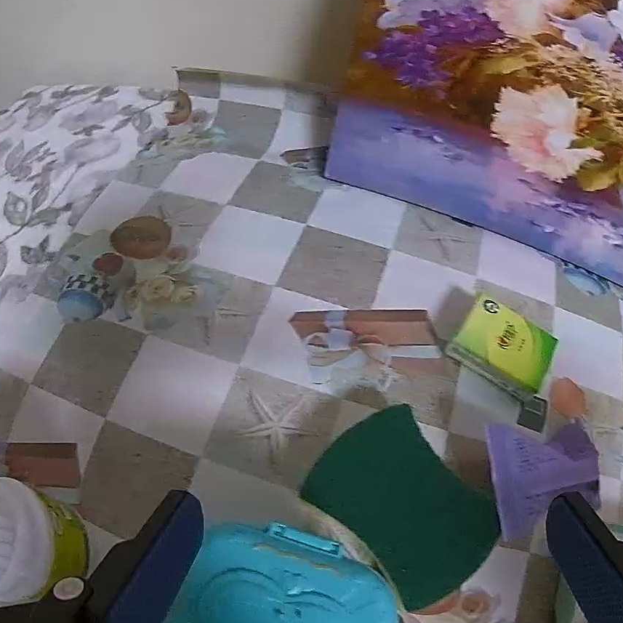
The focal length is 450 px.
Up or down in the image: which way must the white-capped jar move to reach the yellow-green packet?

up

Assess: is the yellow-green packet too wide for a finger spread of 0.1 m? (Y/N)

N

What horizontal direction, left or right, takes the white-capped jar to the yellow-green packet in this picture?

right

